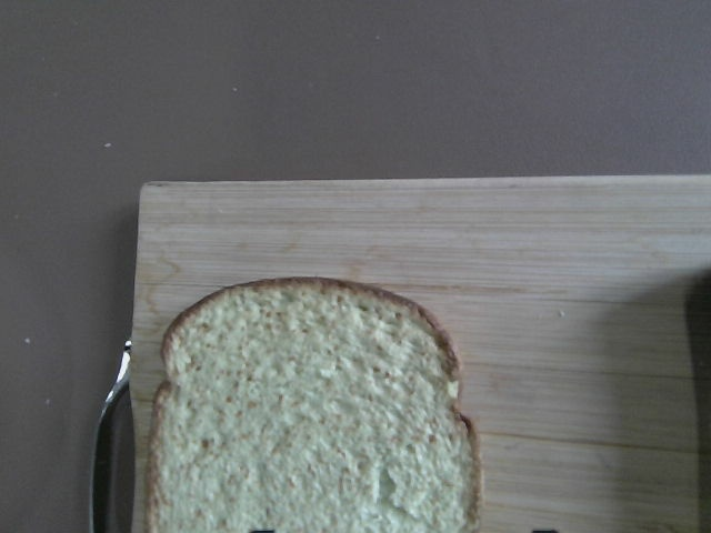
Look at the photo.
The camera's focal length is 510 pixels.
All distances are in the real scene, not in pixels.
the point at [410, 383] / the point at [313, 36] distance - 148 millimeters.
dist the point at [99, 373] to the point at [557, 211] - 200 millimeters.
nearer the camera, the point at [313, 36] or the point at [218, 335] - The point at [218, 335].
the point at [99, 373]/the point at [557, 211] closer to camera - The point at [557, 211].
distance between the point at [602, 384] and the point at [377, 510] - 85 millimeters.
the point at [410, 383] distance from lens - 164 millimeters.
